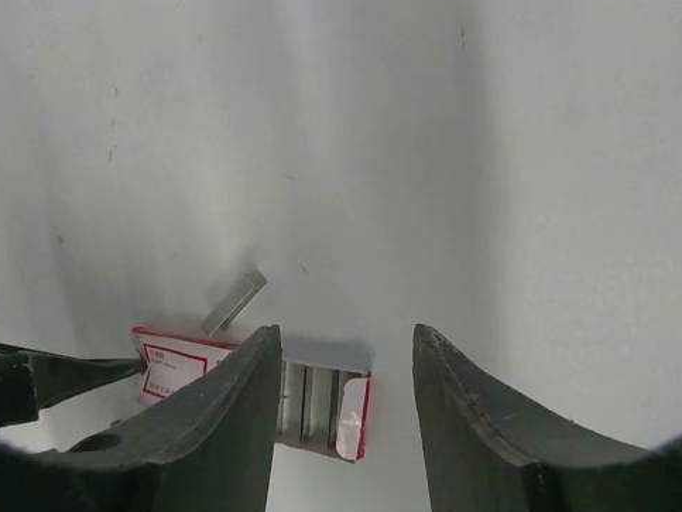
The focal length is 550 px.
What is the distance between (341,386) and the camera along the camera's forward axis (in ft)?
0.824

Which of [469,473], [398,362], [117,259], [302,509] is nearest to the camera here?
[469,473]

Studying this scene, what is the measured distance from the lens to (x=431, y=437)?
0.114m

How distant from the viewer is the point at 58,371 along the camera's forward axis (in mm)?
236

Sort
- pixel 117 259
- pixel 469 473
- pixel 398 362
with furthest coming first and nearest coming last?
pixel 117 259
pixel 398 362
pixel 469 473

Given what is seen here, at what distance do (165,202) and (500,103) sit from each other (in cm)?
16.5

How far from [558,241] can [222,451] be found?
17.0 cm

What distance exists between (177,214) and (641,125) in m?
0.207

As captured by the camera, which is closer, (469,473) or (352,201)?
(469,473)

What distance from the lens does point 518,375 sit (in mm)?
223

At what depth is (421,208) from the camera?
23.1 cm

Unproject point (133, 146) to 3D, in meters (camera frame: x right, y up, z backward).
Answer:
(-0.104, 0.055, -0.280)

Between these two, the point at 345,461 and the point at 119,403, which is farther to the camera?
the point at 119,403

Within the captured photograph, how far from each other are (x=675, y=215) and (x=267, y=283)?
0.171 meters

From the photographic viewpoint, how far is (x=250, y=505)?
0.103 metres

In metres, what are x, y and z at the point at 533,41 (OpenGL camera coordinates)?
(0.073, 0.081, -0.209)

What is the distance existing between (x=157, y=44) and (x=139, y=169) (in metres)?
0.060

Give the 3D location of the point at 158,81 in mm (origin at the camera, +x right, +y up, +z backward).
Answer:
(-88, 84, -271)

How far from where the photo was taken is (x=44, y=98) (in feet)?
0.977

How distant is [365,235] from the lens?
24.1 cm

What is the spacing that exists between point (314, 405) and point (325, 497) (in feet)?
0.153

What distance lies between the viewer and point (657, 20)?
19.4cm

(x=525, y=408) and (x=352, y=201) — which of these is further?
(x=352, y=201)
